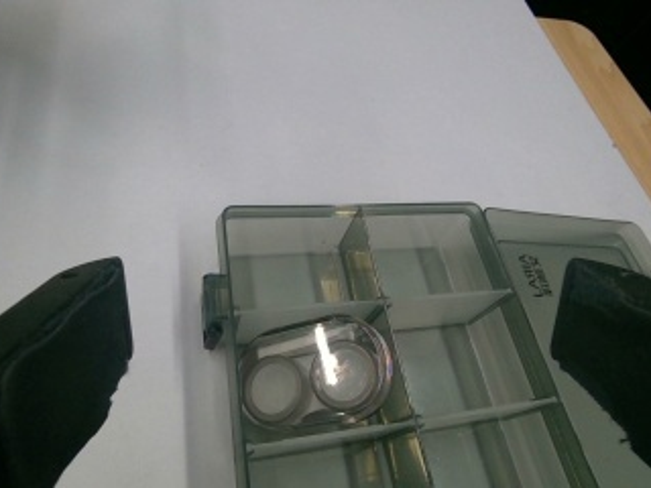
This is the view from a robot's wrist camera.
[request] Compute the depth of the latch at (214, 308) in camera coordinates. Answer in metres. Round it.
[reply] 0.18
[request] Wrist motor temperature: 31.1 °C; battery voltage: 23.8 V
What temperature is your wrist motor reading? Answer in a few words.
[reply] 31.1 °C
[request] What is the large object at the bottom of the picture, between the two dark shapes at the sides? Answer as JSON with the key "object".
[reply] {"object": "clear plastic box with compartments"}
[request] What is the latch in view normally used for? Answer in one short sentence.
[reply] It is used to hold a lid shut.
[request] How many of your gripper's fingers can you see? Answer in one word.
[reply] Two
